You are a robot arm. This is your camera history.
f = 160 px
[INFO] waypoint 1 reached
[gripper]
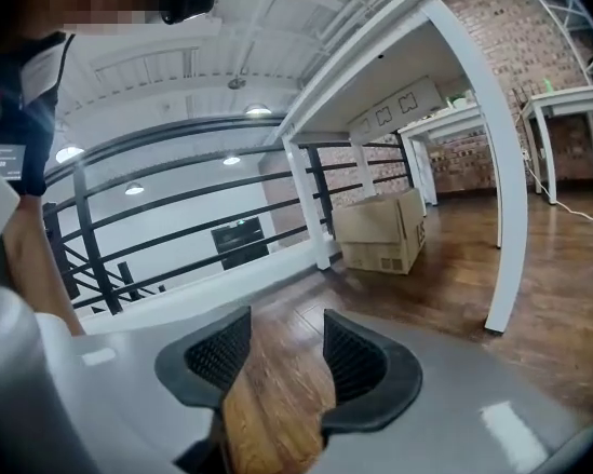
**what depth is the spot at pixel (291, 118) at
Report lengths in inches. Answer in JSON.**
{"estimate_in": 22.9}

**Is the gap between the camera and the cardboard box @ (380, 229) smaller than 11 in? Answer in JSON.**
{"estimate": false}

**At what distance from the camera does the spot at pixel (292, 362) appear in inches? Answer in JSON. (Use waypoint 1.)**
{"estimate_in": 13.8}

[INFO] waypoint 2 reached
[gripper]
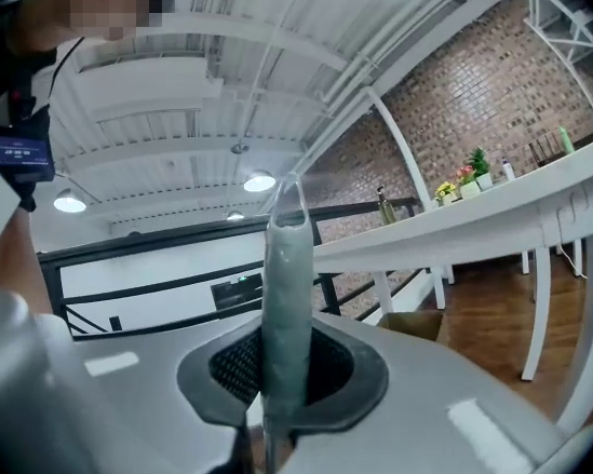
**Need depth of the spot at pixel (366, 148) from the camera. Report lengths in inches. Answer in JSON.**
{"estimate_in": 78.8}

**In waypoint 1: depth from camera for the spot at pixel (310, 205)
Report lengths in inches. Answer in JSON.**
{"estimate_in": 30.4}

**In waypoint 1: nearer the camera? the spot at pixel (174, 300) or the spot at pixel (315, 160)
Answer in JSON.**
{"estimate": "spot at pixel (174, 300)"}

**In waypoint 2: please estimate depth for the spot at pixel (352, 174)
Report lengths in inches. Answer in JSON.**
{"estimate_in": 90.6}

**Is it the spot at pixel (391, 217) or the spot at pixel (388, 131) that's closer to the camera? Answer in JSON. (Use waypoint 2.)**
{"estimate": "spot at pixel (391, 217)"}

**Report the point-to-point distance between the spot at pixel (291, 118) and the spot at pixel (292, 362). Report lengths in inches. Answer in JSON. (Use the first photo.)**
{"estimate_in": 32.7}

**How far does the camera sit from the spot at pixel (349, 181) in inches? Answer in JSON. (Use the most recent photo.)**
{"estimate_in": 93.7}

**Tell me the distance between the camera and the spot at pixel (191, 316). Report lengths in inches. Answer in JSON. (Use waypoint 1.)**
{"estimate_in": 26.5}

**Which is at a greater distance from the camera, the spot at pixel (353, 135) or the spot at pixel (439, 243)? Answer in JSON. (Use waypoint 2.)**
{"estimate": "spot at pixel (353, 135)"}

